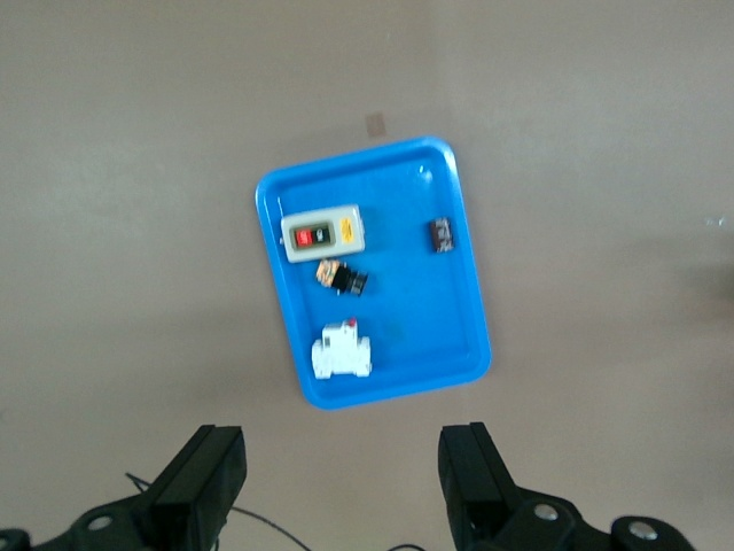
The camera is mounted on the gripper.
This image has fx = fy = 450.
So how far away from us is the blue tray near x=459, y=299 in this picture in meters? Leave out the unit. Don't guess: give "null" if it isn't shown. 0.618
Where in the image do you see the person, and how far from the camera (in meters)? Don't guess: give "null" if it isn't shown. null
